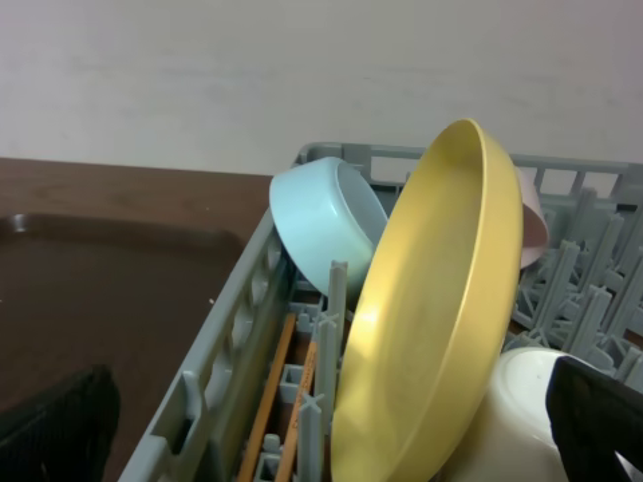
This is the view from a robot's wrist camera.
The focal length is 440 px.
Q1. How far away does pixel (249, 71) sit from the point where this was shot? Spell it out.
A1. fifty-five centimetres

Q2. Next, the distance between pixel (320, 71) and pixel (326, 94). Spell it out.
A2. three centimetres

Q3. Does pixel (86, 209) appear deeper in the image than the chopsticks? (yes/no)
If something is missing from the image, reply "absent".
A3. yes

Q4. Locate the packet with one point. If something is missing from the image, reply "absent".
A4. absent

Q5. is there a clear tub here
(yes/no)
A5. no

